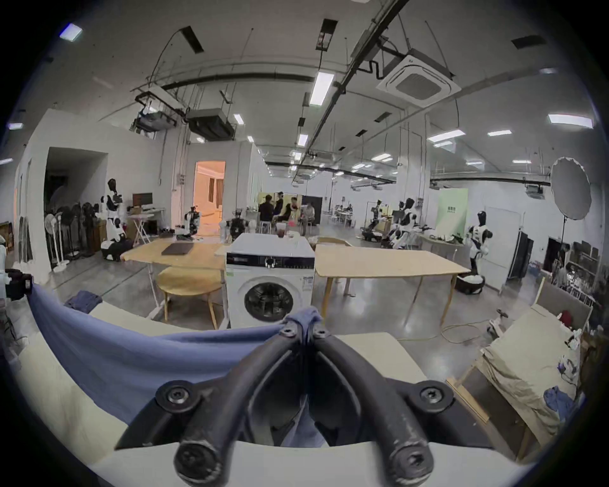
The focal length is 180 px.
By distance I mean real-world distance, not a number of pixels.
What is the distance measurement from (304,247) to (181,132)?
19.652ft

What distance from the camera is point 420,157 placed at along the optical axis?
5059 mm

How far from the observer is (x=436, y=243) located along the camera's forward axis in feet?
10.877

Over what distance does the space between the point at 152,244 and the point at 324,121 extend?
5.132 metres

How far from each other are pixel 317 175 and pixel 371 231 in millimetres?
3231

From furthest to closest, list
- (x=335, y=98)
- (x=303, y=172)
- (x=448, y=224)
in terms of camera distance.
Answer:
(x=303, y=172) > (x=448, y=224) > (x=335, y=98)

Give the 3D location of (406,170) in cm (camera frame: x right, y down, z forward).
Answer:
(352.3, -254.7, 529.1)

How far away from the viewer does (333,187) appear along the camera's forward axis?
722.3 cm

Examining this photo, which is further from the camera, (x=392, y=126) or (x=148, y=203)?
(x=392, y=126)

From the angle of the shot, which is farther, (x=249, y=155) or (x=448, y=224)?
(x=249, y=155)

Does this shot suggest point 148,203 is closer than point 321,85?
No

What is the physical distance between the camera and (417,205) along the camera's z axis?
534.8 centimetres

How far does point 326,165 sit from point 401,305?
6605mm

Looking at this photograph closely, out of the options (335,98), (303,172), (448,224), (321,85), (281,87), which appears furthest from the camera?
(303,172)

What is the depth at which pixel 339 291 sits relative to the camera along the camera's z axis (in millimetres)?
2513

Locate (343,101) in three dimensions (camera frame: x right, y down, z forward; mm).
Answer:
(1439, -5213, 5209)

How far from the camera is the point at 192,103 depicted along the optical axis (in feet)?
12.848

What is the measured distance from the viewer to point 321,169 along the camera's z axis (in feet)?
23.093

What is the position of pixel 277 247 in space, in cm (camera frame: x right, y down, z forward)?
(-18.7, 2.7, 124.7)

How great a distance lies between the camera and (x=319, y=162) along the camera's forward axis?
7166 mm

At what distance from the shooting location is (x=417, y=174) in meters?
5.204

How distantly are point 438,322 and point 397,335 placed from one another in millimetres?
689

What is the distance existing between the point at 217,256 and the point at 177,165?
208.00 inches
